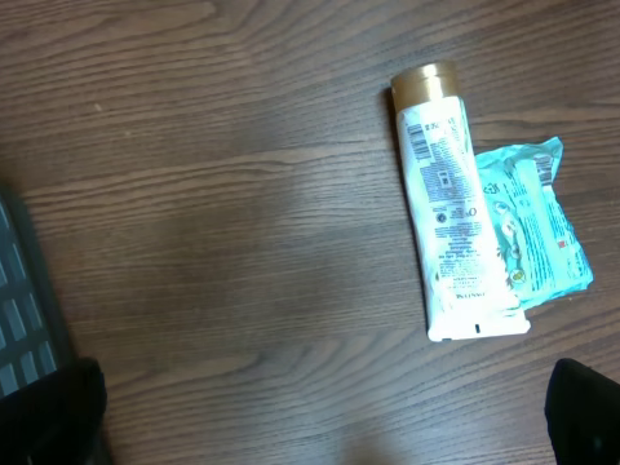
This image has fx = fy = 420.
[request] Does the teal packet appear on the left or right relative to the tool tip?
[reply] Right
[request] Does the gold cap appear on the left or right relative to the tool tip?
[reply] Right
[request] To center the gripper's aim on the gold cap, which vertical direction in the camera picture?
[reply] Up
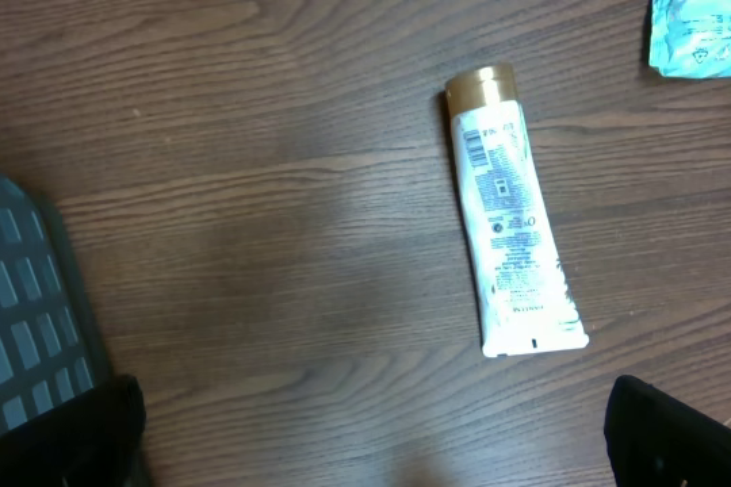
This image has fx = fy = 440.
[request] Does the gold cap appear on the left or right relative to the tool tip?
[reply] Right
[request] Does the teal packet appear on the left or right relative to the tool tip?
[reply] Right
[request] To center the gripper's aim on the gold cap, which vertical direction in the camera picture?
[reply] Up
